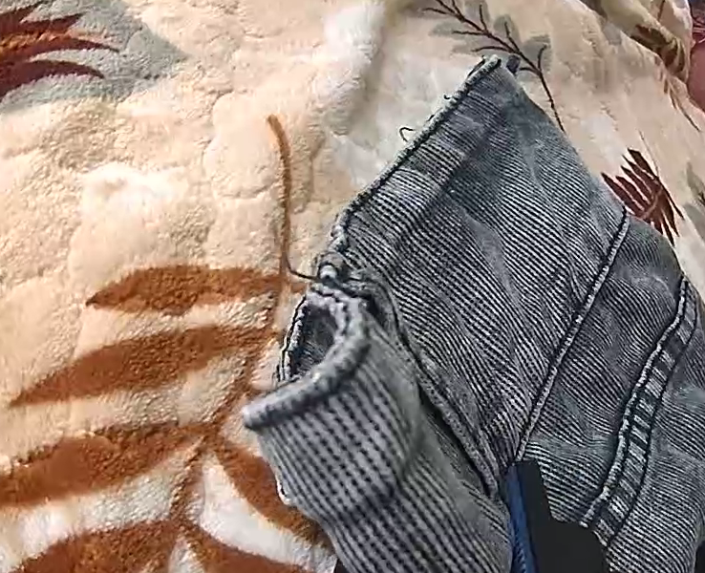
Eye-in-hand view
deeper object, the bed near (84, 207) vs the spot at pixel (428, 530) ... the bed near (84, 207)
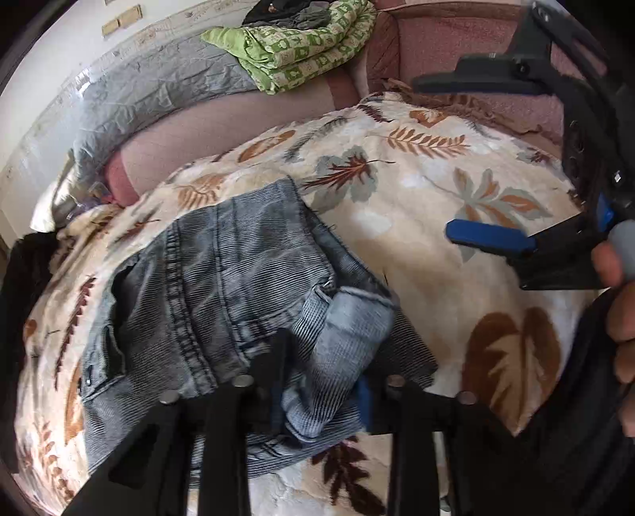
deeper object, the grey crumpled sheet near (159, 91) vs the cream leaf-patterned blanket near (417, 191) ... the grey crumpled sheet
